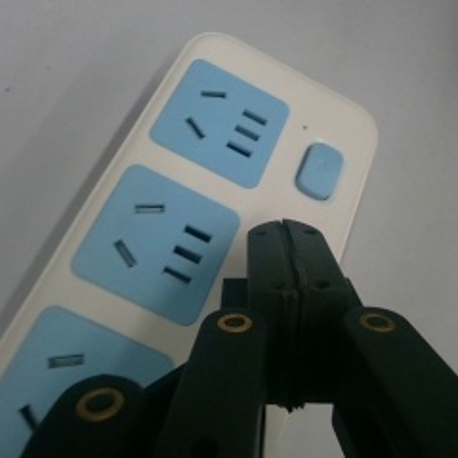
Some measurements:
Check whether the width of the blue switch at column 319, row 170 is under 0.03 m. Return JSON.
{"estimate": true}
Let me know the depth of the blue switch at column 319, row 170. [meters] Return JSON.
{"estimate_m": 0.127}
